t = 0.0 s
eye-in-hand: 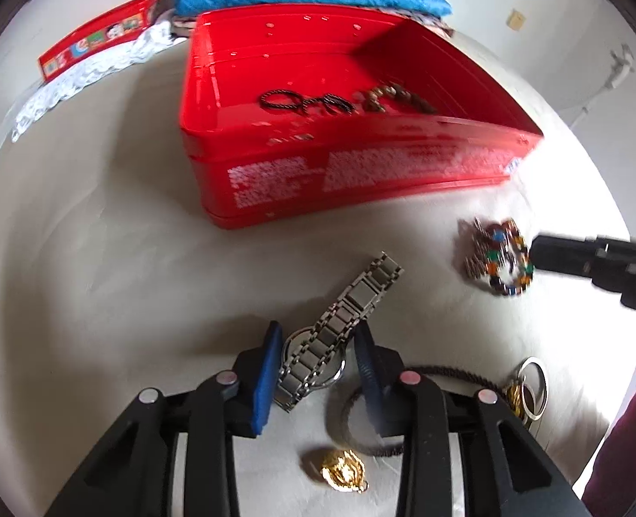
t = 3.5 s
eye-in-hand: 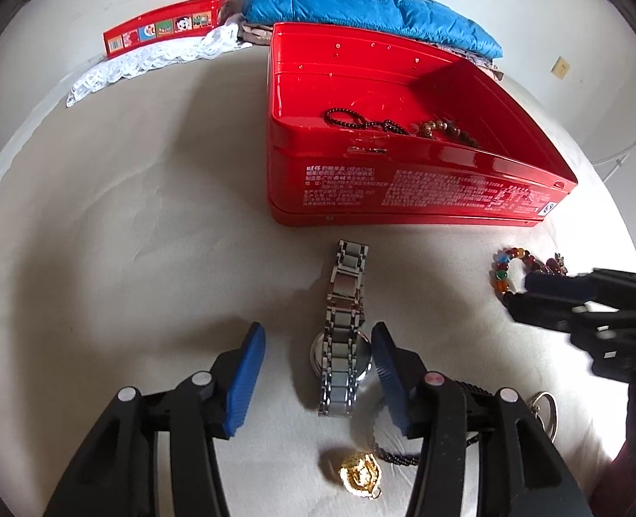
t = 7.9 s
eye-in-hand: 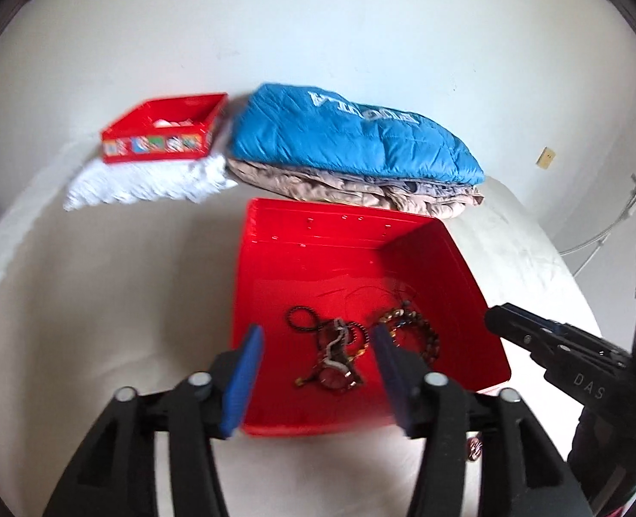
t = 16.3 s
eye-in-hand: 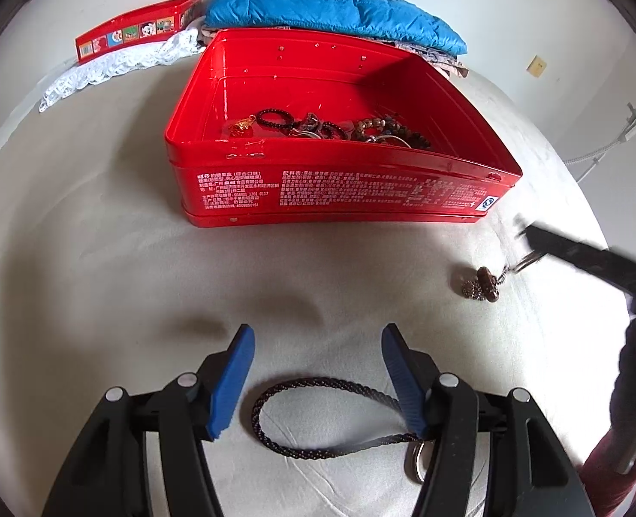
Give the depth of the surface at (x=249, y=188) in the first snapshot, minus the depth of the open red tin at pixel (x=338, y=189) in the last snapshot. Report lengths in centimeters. -3.3 cm.
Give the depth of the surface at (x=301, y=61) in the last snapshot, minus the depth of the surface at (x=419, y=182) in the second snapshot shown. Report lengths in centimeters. 12.6 cm.
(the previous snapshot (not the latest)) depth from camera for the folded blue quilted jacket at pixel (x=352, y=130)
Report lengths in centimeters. 39.4 cm.
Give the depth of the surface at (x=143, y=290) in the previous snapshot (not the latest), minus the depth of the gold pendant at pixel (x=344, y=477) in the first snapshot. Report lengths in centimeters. 15.5 cm.
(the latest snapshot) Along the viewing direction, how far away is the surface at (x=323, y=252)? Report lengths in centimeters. 16.4 cm.
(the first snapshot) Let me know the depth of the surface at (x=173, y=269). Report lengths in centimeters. 12.6 cm.
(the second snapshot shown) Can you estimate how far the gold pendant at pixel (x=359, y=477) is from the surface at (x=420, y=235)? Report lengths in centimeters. 14.4 cm.
